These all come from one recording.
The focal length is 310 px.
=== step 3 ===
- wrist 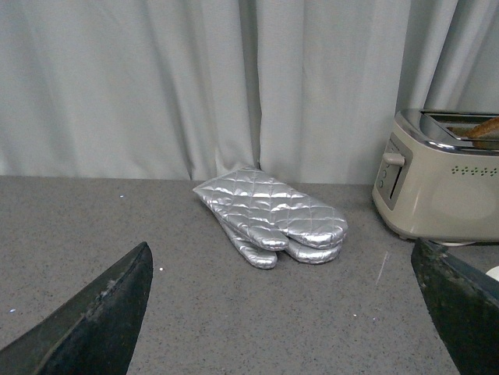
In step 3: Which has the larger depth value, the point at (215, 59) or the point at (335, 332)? Between the point at (215, 59) and the point at (335, 332), the greater distance from the camera belongs to the point at (215, 59).
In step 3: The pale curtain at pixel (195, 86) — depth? The z-distance from the camera to the pale curtain at pixel (195, 86) is 0.596 m.
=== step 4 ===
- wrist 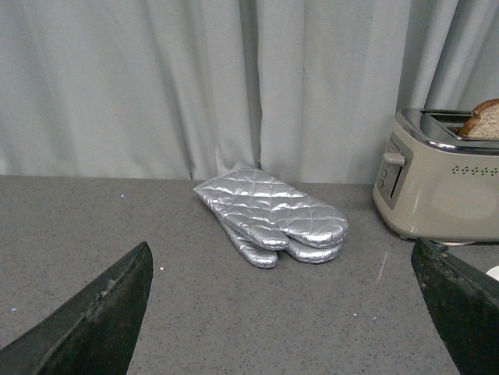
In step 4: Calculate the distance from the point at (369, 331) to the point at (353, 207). The segment joining the point at (369, 331) and the point at (353, 207) has a length of 0.276 m.
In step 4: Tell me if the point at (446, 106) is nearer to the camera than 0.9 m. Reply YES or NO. YES
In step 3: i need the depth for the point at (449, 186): The point at (449, 186) appears at a camera distance of 0.461 m.
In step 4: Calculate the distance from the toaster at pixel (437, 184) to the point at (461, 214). As the crow flies, the toaster at pixel (437, 184) to the point at (461, 214) is 0.078 m.
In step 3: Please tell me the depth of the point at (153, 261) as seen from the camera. The depth of the point at (153, 261) is 0.481 m.
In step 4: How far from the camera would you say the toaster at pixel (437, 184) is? The camera's distance to the toaster at pixel (437, 184) comes out to 0.462 m.
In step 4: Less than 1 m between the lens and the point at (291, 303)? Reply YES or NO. YES
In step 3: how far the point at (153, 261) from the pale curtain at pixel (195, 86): In the real scene, the point at (153, 261) and the pale curtain at pixel (195, 86) are separated by 0.333 m, point to point.
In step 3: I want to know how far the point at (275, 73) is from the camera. Looking through the camera, the point at (275, 73) is about 0.539 m away.
